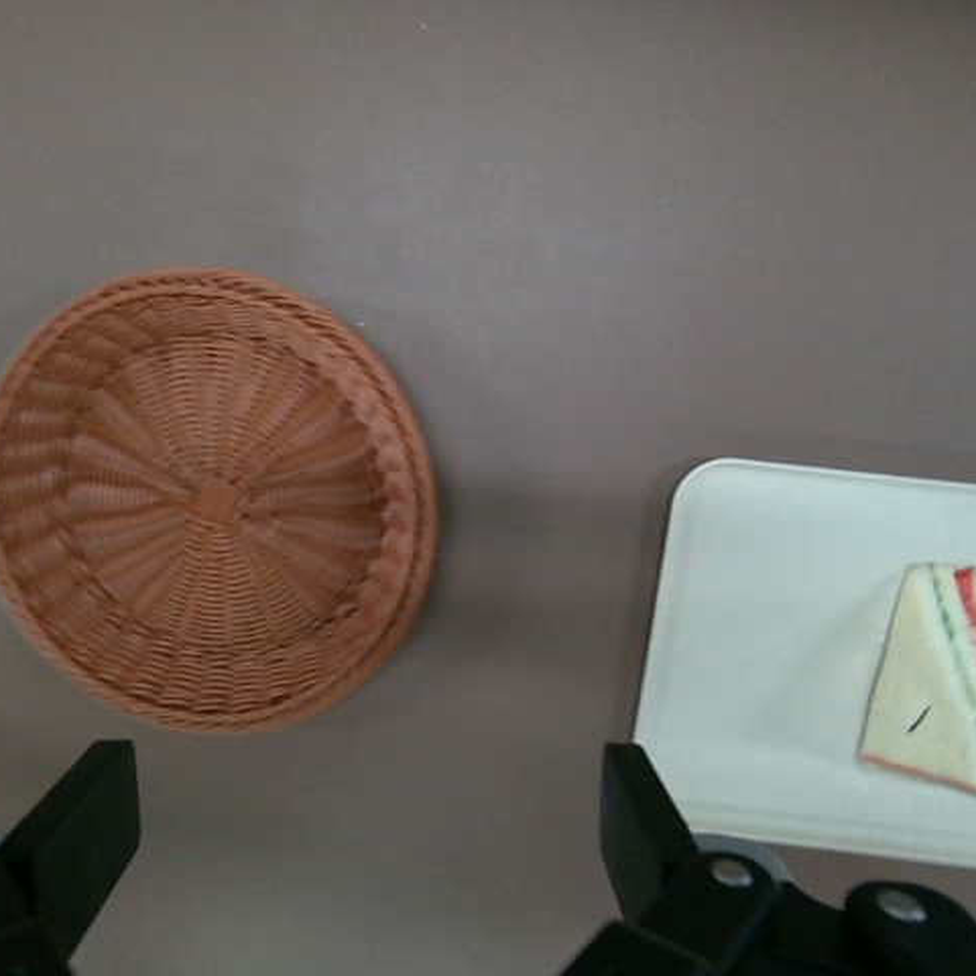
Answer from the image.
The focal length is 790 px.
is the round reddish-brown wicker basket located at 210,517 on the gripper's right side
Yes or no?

No

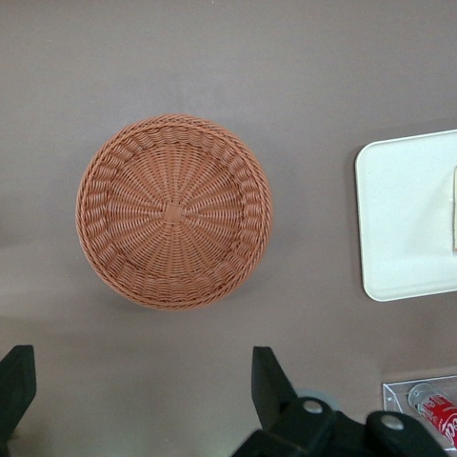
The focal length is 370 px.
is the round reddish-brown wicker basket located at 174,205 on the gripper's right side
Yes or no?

Yes

